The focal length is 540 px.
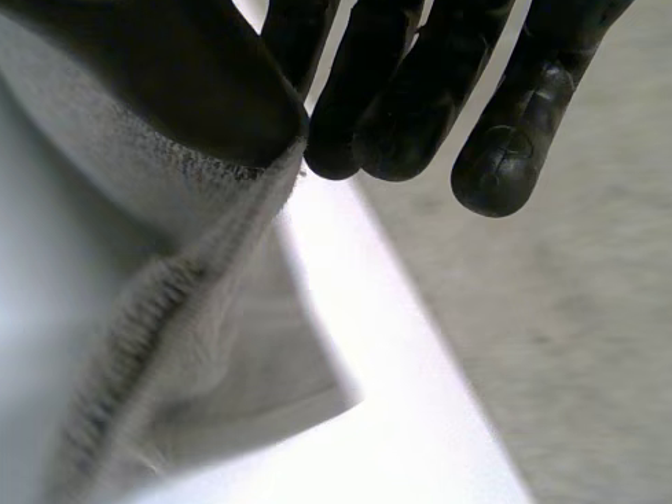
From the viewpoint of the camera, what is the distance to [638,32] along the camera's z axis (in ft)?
1.77

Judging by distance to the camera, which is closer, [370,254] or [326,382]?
[326,382]

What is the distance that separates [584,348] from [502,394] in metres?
0.11

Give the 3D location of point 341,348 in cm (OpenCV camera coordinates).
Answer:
(0.5, 9.7, 55.5)

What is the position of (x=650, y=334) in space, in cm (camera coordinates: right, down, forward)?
(32.7, 8.5, 57.1)

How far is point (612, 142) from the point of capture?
565 mm

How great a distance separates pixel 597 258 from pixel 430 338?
8.23 inches

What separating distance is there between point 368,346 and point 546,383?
21.6 cm

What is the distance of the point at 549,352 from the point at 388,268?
20.6 cm

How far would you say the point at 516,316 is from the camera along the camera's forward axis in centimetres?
63.6

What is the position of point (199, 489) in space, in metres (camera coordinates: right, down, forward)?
(-0.098, 0.170, 0.395)

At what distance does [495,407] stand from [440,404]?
0.09 meters

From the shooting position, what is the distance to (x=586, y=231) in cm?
58.8

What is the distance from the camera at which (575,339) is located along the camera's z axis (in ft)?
2.00

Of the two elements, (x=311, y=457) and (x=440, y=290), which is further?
(x=440, y=290)

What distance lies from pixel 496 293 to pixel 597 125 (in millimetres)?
216

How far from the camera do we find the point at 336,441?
1.640 ft

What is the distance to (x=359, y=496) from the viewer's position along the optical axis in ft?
1.61

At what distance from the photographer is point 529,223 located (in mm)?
615

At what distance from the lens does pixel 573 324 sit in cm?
60.7

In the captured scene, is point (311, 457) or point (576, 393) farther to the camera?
point (576, 393)
